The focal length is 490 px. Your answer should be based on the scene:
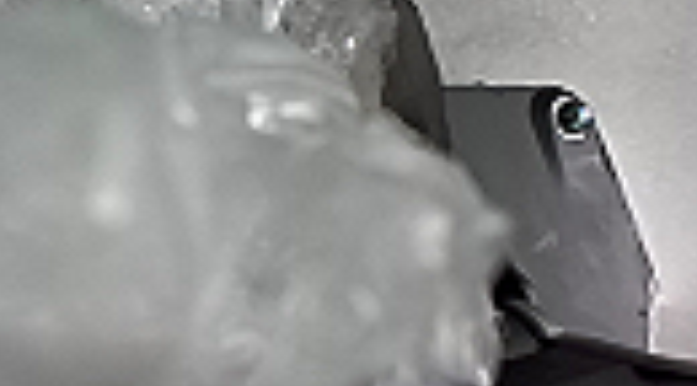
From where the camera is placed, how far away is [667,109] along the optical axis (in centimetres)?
114.7

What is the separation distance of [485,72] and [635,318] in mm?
545

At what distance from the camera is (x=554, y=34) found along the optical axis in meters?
1.082

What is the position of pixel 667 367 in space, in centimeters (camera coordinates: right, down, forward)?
(16.3, 9.0, 26.6)

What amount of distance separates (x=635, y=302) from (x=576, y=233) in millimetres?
108

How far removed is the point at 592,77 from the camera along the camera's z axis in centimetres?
110.0

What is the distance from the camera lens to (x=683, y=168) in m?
1.097

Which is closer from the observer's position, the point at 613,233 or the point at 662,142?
the point at 613,233

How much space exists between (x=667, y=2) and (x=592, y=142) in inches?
34.43

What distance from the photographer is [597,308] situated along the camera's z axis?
580 mm

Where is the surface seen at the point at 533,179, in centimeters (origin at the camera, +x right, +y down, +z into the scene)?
(21.5, -1.6, 58.7)

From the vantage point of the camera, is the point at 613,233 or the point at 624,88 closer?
the point at 613,233

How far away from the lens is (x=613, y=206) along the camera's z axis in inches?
24.60

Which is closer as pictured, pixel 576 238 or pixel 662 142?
pixel 576 238

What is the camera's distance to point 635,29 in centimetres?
118.6

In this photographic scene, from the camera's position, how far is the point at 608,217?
0.618 meters

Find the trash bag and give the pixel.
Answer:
(158, 222)

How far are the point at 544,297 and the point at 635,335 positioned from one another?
0.421ft
